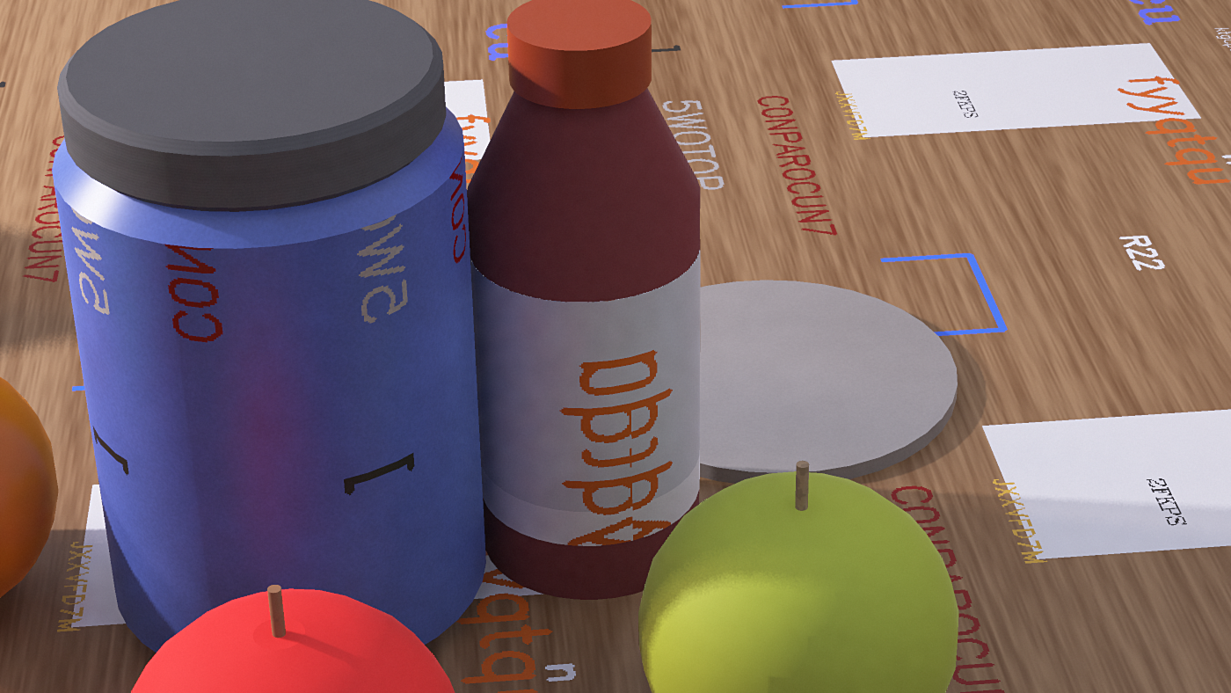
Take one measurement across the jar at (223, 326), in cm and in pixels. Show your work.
Physical size ≈ 8.1 cm
Edges: (76, 334), (472, 313)
Size in the image = √((472 - 76)² + (334 - 313)²) = 397 px
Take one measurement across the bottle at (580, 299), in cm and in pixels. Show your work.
Physical size ≈ 4.9 cm
Edges: (472, 301), (699, 297)
Size in the image = √((699 - 472)² + (301 - 297)²) = 227 px
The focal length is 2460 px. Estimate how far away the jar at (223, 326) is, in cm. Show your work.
Depth = focal length × physical size / size in the image = 2460 × 8.1 / 397 = 50.2 cm
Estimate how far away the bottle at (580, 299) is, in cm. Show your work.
Depth = focal length × physical size / size in the image = 2460 × 4.9 / 227 = 53.1 cm
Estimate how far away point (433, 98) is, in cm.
48.6
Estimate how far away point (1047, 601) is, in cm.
55.3
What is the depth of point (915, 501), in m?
0.587
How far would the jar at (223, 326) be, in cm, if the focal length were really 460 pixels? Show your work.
Depth = focal length × physical size / size in the image = 460 × 8.1 / 397 = 9.4 cm
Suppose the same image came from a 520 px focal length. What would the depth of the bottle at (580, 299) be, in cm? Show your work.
Depth = focal length × physical size / size in the image = 520 × 4.9 / 227 = 11.2 cm
